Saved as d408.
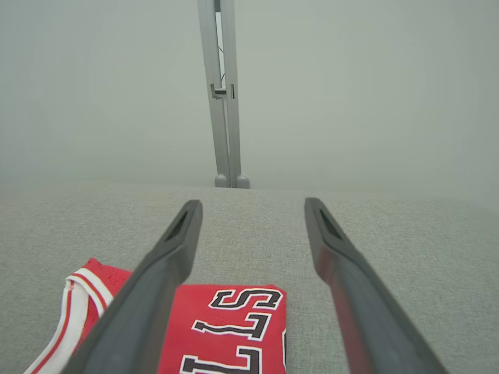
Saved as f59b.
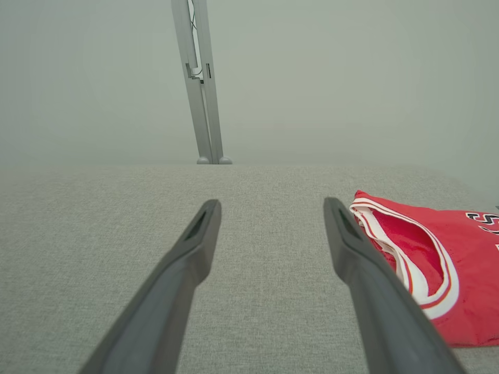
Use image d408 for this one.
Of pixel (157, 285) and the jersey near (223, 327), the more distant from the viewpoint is the jersey near (223, 327).
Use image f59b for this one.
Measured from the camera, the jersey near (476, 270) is 233 millimetres away.
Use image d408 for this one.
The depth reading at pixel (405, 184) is 717 millimetres.
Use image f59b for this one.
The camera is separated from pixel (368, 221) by 295 millimetres.
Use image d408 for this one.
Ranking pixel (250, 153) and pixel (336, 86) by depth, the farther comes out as pixel (250, 153).
